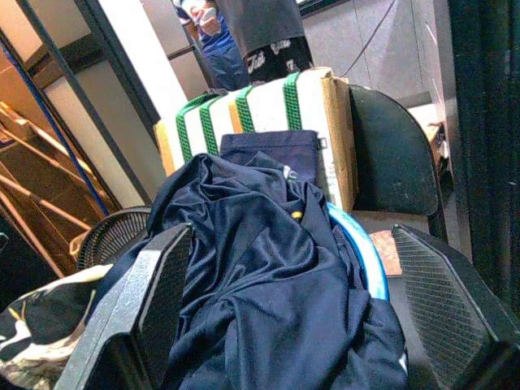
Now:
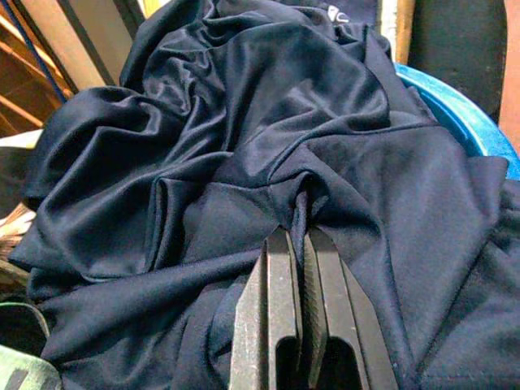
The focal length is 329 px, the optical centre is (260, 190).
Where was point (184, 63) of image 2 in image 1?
[189, 215]
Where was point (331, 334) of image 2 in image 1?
out of view
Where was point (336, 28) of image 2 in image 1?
[287, 185]
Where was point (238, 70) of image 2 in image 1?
[222, 225]
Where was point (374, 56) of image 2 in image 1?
[310, 207]
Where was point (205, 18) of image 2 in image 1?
[202, 183]
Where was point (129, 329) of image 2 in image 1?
out of view
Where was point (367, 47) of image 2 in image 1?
[306, 200]
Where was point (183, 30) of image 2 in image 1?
[188, 188]
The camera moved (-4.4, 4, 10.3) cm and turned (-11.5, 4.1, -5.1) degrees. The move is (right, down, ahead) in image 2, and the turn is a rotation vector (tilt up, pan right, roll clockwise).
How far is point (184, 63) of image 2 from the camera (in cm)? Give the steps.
Match in image 1: (189, 215)
Lens distortion: small
With the camera's turn undone = (189, 215) rotated by (11.5, -4.1, 5.1) degrees = (164, 141)
Disparity in y = 141 - 63 = 78 px
Pixels from centre = 141 - 190 = -49 px
Depth = (focal length * move down - pixels from centre * move ahead) / disparity = (329 * 4 - (-49) * 10.3) / 78 = (1316 - (-504.7)) / 78 = 1820.7 / 78 = 23.3 cm
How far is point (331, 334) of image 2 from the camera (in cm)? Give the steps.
Match in image 1: out of view, so can't triangulate
Depth by eye ~ 6.8 cm
